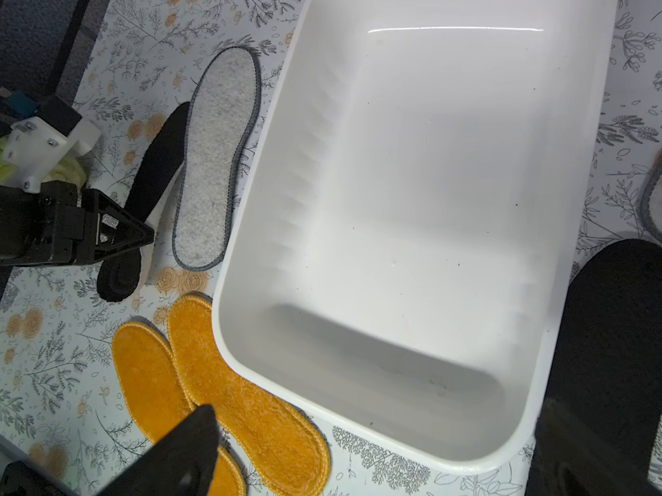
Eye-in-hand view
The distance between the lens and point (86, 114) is 55 centimeters.
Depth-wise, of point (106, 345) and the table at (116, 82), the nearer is point (106, 345).
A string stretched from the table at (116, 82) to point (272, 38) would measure 28 centimeters.
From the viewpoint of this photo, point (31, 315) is 51 centimeters away.
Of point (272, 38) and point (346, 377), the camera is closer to point (346, 377).
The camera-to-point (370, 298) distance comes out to 29 centimeters.
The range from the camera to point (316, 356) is 30 centimeters.
